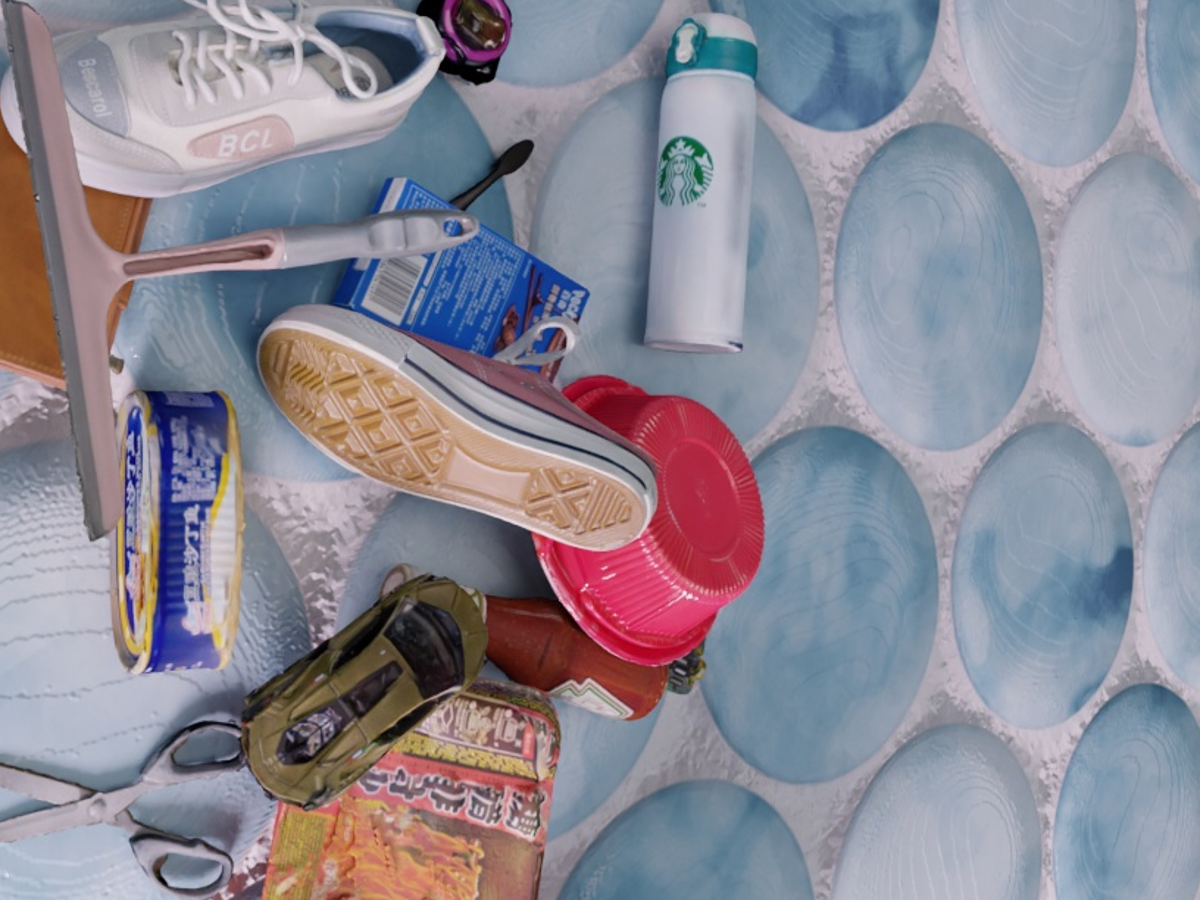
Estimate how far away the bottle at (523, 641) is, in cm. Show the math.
Edges: (395, 565), (650, 713)
True size parallel to the image plane ~ 18.3 cm
Size in pixels = sqrt((650 - 395)**2 + (713 - 565)**2) = 295 px
Focal length ~ 1350 px
Distance = focal length * true size / size in pixels = 1350 * 18.3 / 295 = 83.7 cm
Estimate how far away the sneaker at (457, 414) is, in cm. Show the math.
Edges: (257, 361), (659, 497)
True size parallel to the image plane ~ 24.3 cm
Size in pixels = sqrt((659 - 257)**2 + (497 - 361)**2) = 424 px
Distance = focal length * true size / size in pixels = 1350 * 24.3 / 424 = 77.4 cm
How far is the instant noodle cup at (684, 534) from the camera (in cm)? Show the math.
Edges: (636, 387), (638, 664)
True size parallel to the image plane ~ 17.7 cm
Size in pixels = sqrt((638 - 636)**2 + (664 - 387)**2) = 277 px
Distance = focal length * true size / size in pixels = 1350 * 17.7 / 277 = 86.3 cm
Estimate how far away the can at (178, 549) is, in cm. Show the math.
Edges: (182, 391), (174, 671)
True size parallel to the image plane ~ 14.6 cm
Size in pixels = sqrt((182 - 174)**2 + (671 - 391)**2) = 280 px
Distance = focal length * true size / size in pixels = 1350 * 14.6 / 280 = 70.4 cm
